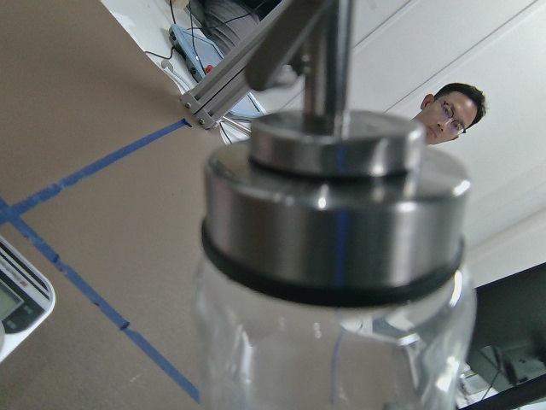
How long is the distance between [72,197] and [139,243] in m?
0.076

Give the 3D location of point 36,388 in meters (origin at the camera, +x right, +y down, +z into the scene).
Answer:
(-0.153, 0.119, 0.253)

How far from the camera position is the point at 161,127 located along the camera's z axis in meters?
0.554

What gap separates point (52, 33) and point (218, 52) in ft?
2.495

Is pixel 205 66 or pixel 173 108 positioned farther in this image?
pixel 205 66

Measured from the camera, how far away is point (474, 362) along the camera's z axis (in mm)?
940

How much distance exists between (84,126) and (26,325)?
0.249 meters

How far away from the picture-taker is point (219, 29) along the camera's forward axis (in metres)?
1.398

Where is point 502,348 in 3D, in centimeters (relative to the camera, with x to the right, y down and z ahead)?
(52.0, 33.0, 89.4)

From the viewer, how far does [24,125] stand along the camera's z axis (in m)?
0.368

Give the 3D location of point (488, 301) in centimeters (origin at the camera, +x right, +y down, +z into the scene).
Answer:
(44.1, 20.0, 81.0)

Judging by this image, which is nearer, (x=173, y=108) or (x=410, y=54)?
(x=173, y=108)

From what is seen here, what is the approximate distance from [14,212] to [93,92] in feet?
0.720

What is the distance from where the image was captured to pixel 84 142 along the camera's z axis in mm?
418

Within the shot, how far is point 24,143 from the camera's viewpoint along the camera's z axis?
356 mm

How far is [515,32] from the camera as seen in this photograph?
2.149 metres

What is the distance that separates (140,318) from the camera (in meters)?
0.347

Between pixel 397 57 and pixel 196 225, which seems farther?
pixel 397 57

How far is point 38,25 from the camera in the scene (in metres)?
0.469

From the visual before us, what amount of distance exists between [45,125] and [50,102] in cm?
3.8

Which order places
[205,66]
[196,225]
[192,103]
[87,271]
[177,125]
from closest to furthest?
[87,271], [196,225], [177,125], [192,103], [205,66]

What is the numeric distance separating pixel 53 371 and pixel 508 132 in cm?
262.9

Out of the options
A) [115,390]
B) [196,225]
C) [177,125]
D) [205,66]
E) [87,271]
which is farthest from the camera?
[205,66]
